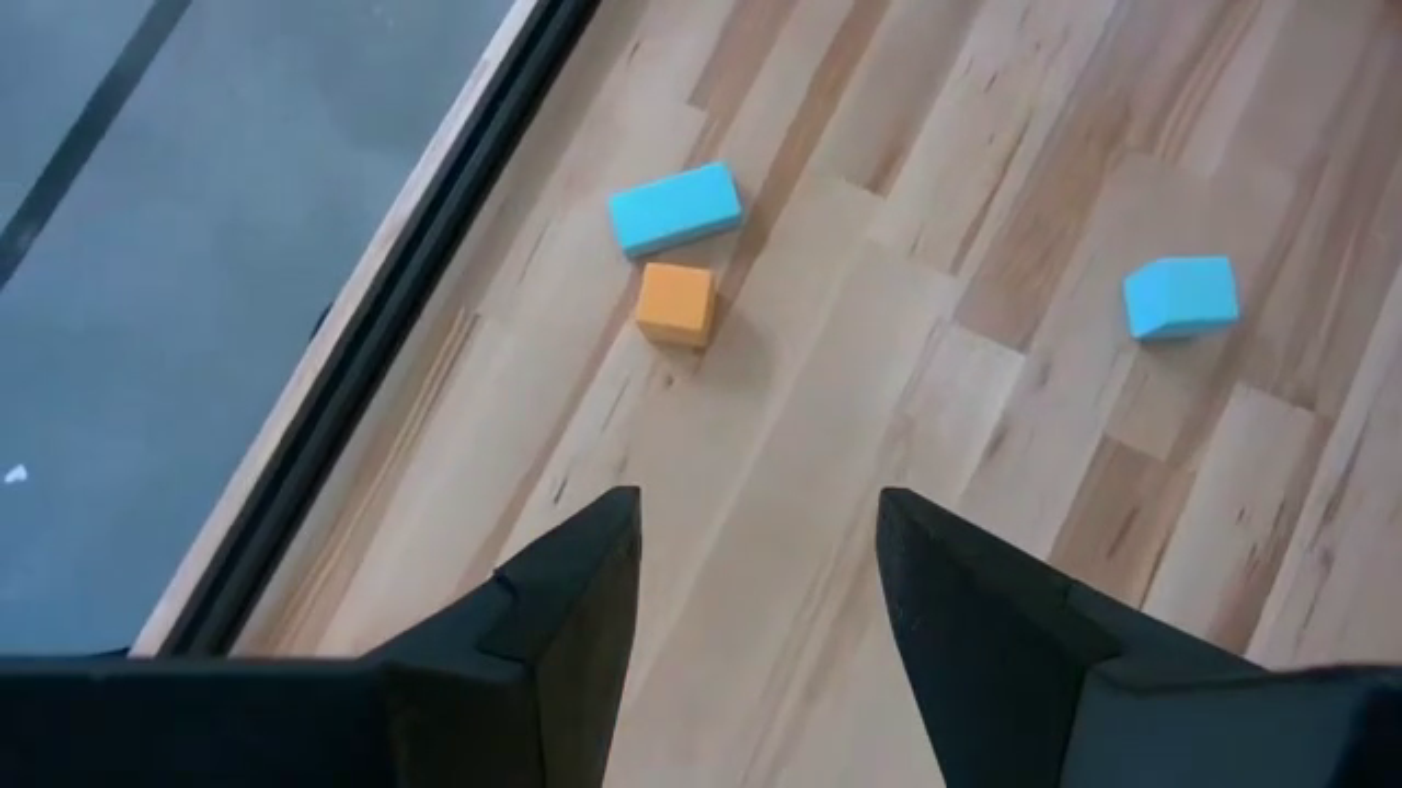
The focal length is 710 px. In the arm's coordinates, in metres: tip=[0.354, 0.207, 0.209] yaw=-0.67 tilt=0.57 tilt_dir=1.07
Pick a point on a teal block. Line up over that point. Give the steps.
Teal block: at (675, 209)
Spot straight below the gripper: (781, 543)
Error right in the image ≈ -0.047 m
Error up in the image ≈ 0.158 m
Image right, in the arm's axes = (cos(yaw), sin(yaw)) = (cos(-0.67), sin(-0.67)) = (0.784, -0.621)
Image up, in the arm's axes = (-sin(yaw), cos(yaw)) = (0.621, 0.784)
Move = error right * image right + error up * image up = -0.047 * (0.784, -0.621) + 0.158 * (0.621, 0.784) = (0.061, 0.153) m
New position = tip + move = (0.354, 0.207) + (0.061, 0.153) = (0.415, 0.360) m
Length of the move = sqrt(0.061^2 + 0.153^2) = 0.165 m
Lined up before moving (within 0.02 m)? 0.165 >= 0.02, so no
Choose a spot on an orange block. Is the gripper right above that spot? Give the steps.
Orange block: at (675, 300)
Spot straight below the gripper: (781, 543)
Error right in the image ≈ -0.045 m
Error up in the image ≈ 0.106 m
Image right, in the arm's axes = (cos(yaw), sin(yaw)) = (cos(-0.67), sin(-0.67)) = (0.784, -0.621)
Image up, in the arm's axes = (-sin(yaw), cos(yaw)) = (0.621, 0.784)
Move = error right * image right + error up * image up = -0.045 * (0.784, -0.621) + 0.106 * (0.621, 0.784) = (0.031, 0.111) m
New position = tip + move = (0.354, 0.207) + (0.031, 0.111) = (0.385, 0.318) m
Length of the move = sqrt(0.031^2 + 0.111^2) = 0.115 m
Lined up (within 0.02 m)? 0.115 >= 0.02, so no
